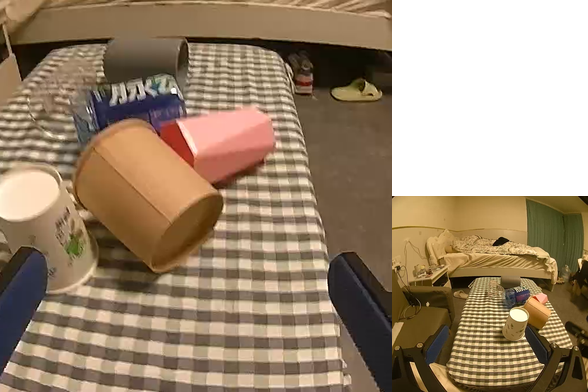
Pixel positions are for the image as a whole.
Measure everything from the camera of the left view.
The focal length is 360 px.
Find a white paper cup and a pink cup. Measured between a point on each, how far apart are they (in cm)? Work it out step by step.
White paper cup: pixel (47, 232), depth ≈ 22.0 cm
Pink cup: pixel (224, 139), depth ≈ 30.7 cm
Gap in the image plane ≈ 13.9 cm
Depth gap = 30.7 - 22.0 = 8.7 cm
Distance = sqrt(gap in the image plane^2 + depth gap^2) = sqrt(13.9^2 + 8.7^2) = 16.4 cm
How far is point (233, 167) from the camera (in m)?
0.32
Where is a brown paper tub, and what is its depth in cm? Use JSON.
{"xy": [146, 194], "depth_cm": 23.3}
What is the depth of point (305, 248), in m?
0.28
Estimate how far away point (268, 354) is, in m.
0.21
